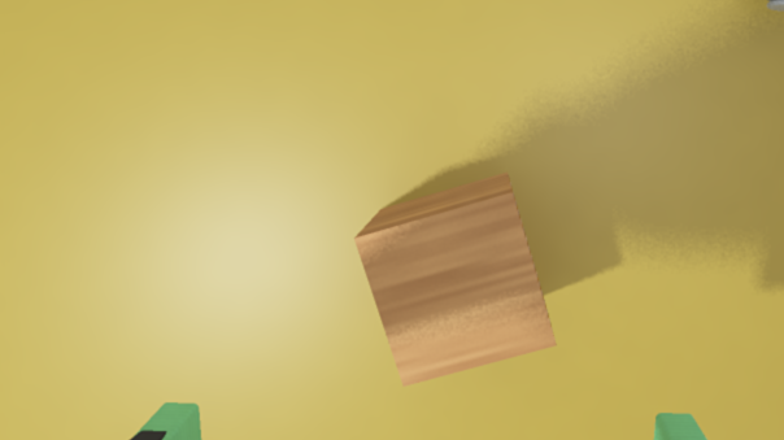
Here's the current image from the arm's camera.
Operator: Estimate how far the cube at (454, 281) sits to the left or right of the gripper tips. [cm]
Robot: right 0.6 cm
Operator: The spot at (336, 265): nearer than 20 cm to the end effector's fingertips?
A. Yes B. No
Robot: A
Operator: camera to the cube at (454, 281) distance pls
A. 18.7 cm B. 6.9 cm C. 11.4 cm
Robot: A
